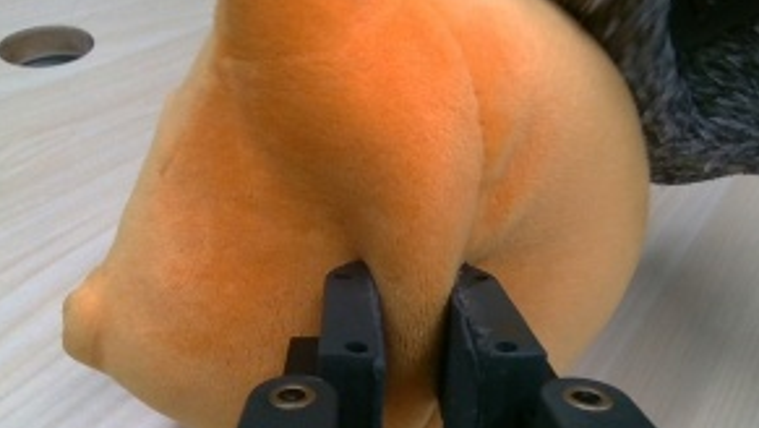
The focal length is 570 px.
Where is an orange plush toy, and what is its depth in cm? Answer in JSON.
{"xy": [400, 131], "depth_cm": 8.8}
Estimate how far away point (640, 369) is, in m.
0.197
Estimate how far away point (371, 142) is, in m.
0.088
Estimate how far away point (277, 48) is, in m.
0.088
